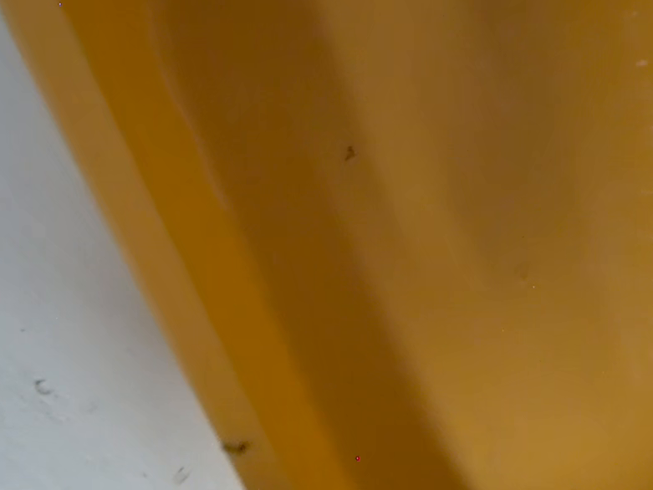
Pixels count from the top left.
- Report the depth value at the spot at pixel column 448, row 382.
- About 0.140m
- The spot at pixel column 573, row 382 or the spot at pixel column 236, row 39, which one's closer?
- The spot at pixel column 236, row 39
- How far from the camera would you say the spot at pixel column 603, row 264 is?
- About 0.149m
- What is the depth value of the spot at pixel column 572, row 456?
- About 0.150m
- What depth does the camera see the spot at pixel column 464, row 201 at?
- About 0.138m
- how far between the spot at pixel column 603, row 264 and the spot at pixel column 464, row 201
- About 0.045m
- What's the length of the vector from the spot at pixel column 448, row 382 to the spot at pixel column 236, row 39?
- About 0.089m
